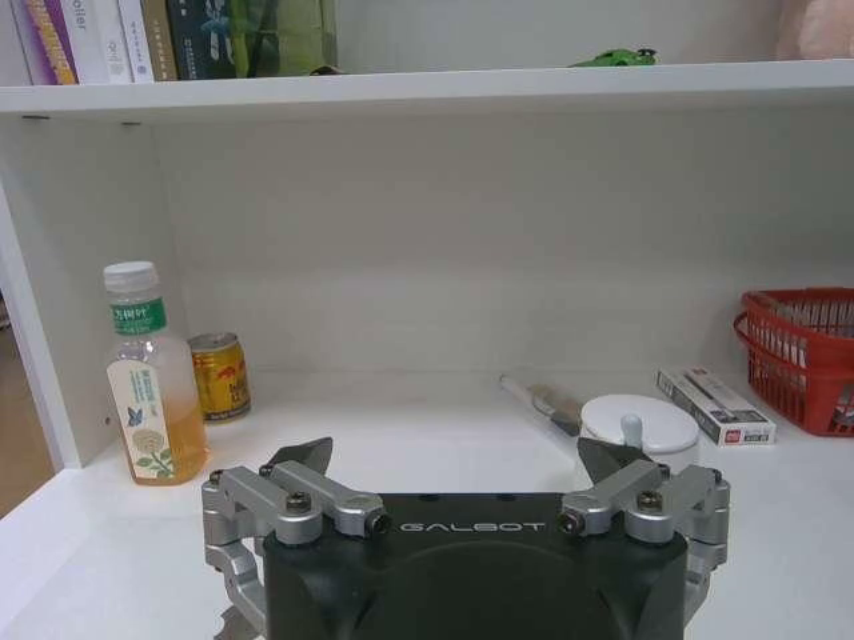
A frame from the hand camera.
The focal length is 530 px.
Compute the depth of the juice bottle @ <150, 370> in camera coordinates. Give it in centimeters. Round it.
45 centimeters
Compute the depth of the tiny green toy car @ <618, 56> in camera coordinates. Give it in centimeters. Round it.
45 centimeters
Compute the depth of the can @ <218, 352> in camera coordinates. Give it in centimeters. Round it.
58 centimeters
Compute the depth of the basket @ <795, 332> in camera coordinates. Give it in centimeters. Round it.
53 centimeters
